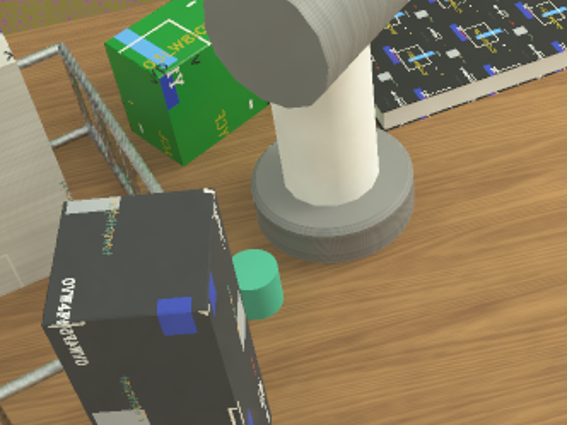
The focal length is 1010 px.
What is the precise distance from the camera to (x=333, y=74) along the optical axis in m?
0.558

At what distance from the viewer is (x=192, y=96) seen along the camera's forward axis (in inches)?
28.73

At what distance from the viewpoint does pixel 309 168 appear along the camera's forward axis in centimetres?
64.2

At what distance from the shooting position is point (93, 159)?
779 mm

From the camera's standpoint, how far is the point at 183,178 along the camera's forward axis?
752 millimetres

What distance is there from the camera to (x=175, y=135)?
736 mm

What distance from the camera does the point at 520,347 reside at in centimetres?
61.1

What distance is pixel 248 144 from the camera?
0.769 meters

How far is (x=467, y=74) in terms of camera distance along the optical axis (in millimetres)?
763
